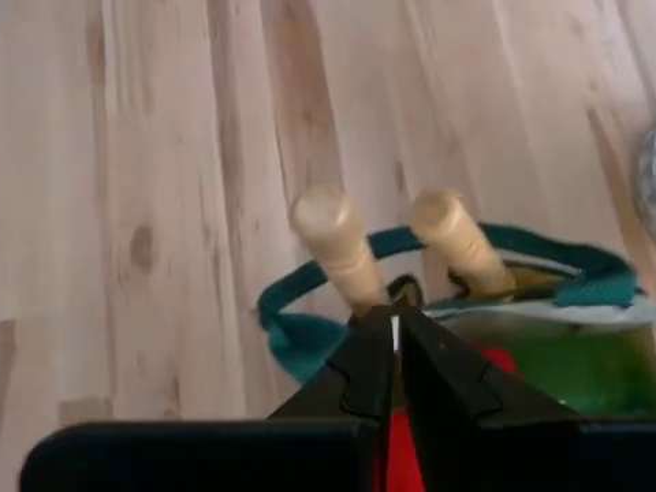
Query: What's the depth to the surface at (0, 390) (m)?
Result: Close to 0.321 m.
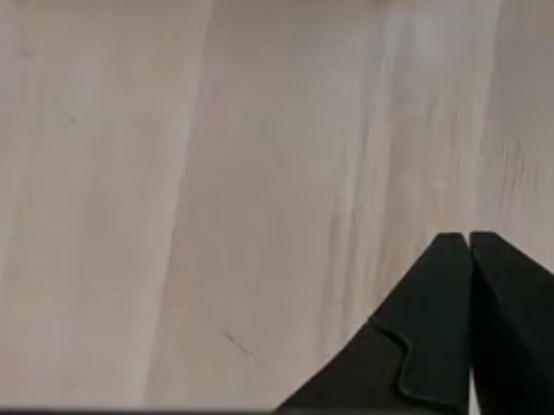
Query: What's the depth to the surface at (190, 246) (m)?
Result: Close to 0.218 m.
